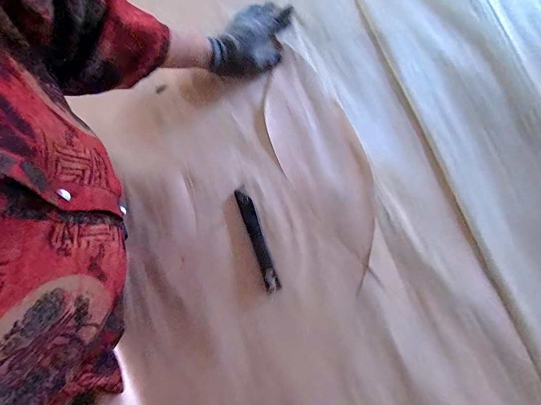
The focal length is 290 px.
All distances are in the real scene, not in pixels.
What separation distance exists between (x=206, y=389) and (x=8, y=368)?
0.908ft

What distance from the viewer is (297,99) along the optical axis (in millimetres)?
474

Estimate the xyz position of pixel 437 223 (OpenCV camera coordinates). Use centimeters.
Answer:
(25.9, 3.3, 44.3)

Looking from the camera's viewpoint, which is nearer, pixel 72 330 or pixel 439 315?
pixel 72 330

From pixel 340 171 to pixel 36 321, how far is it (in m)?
0.401

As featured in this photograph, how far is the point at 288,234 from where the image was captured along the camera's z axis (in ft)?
1.426

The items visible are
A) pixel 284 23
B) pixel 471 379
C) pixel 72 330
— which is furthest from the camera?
pixel 284 23

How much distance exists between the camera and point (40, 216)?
0.213 m

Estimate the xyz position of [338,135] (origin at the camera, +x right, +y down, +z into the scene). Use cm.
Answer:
(11.1, -11.0, 46.8)

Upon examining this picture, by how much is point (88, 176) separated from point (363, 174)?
368mm

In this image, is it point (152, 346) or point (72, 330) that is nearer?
point (72, 330)

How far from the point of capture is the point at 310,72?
1.618 ft

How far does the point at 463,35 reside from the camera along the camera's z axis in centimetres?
55.7

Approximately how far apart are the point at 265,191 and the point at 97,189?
234 mm

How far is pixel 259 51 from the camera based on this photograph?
0.462 meters

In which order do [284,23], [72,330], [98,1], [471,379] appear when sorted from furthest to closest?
[284,23] → [471,379] → [98,1] → [72,330]

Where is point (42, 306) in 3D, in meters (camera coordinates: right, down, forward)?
(-0.165, 0.075, 0.206)

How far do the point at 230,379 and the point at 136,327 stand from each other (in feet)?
0.515

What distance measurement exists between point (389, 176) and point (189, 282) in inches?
13.88

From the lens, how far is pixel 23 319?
193mm

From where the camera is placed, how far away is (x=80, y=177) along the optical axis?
260 millimetres

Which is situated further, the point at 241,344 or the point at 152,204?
the point at 152,204

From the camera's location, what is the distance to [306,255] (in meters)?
0.427
